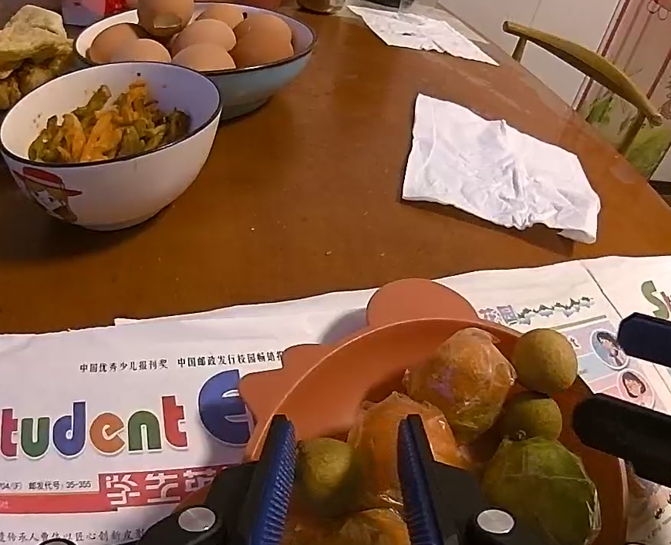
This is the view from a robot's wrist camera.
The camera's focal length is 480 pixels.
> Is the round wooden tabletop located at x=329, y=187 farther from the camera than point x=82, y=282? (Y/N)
Y
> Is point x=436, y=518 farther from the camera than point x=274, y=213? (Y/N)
N
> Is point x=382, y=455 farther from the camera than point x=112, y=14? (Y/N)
N
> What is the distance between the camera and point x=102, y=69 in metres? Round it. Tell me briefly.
Somewhere near 0.24 m.
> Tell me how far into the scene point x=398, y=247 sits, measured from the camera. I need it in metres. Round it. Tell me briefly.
0.26 m or so.
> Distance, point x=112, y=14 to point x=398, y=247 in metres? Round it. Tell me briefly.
About 0.43 m, straight-line.
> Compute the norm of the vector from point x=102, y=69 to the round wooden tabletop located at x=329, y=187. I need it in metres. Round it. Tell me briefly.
roughly 0.16 m
